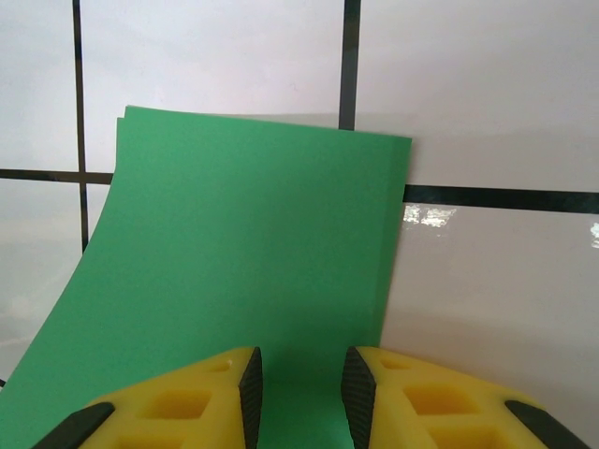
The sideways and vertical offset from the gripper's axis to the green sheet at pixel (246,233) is 2 centimetres left and 3 centimetres up.
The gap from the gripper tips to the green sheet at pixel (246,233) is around 4 centimetres.
